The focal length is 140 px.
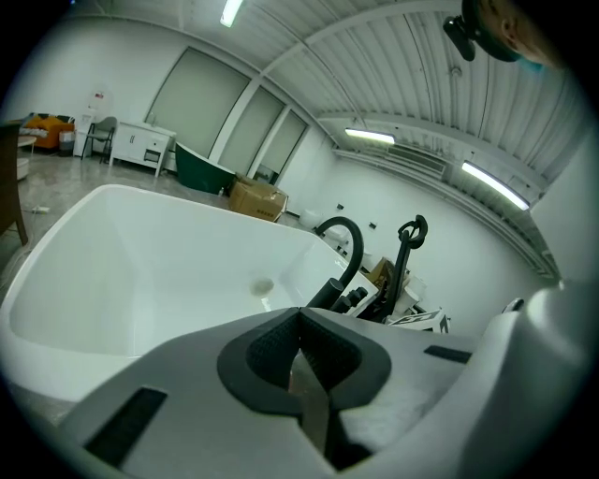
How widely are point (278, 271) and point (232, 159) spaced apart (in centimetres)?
305.5

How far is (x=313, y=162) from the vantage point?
396.0 cm

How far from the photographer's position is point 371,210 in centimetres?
342.2

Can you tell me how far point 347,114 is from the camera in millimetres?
2396

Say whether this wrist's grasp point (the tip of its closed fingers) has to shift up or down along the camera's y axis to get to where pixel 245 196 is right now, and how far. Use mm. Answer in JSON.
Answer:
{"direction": "up", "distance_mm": 689}

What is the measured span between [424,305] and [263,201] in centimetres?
388.4

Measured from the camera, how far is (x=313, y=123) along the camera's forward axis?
10.659 ft

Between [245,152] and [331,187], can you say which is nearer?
[245,152]

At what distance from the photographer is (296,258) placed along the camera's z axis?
47.67 inches

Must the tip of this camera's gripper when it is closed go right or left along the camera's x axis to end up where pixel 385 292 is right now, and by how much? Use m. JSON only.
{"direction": "right", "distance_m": 0.528}

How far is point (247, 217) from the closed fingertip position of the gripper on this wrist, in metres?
0.785

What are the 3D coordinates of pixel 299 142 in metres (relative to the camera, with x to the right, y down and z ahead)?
(0.001, -2.672, 3.456)

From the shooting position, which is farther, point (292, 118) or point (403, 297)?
point (292, 118)

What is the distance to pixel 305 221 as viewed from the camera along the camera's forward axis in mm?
4086

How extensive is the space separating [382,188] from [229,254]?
3.841 metres

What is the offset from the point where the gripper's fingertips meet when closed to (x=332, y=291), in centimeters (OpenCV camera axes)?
(4.6, 3.0, 10.4)

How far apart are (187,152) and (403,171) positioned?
429.8cm

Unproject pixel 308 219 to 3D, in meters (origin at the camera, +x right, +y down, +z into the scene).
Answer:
(0.272, -0.581, 4.067)

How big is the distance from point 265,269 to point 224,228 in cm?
44.9

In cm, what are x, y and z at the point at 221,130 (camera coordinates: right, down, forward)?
(-160.7, -226.0, 228.1)

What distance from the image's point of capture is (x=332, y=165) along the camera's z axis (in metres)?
4.394

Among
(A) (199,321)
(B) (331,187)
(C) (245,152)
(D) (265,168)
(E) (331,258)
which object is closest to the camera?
(A) (199,321)

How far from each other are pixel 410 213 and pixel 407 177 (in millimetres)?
913

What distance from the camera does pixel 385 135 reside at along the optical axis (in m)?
2.035

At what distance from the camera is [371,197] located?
3455 mm

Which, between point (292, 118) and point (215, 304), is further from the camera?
point (292, 118)

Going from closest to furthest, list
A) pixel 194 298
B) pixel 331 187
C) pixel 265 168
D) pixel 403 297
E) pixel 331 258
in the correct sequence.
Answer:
1. pixel 194 298
2. pixel 331 258
3. pixel 403 297
4. pixel 265 168
5. pixel 331 187
